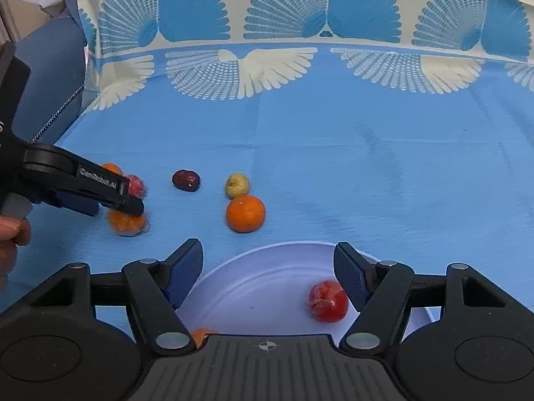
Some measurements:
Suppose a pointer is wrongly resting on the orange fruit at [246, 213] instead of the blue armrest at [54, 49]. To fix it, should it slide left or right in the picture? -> left
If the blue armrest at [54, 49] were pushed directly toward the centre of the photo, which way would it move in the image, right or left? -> right
